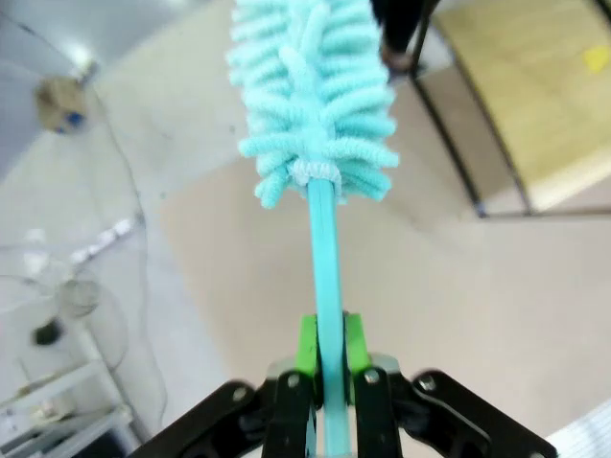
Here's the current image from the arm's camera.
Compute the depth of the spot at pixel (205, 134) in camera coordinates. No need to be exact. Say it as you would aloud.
one hundred thirty-five centimetres

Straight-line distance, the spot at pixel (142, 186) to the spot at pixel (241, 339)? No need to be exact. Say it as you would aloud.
one hundred nineteen centimetres

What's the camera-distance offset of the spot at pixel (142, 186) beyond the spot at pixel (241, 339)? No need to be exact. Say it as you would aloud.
ninety-five centimetres

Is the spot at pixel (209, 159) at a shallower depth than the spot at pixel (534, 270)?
no

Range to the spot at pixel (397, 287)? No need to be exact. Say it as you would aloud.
forty-two centimetres

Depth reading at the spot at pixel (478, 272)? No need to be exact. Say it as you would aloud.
forty centimetres

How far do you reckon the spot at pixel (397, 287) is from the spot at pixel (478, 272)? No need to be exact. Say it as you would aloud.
eleven centimetres

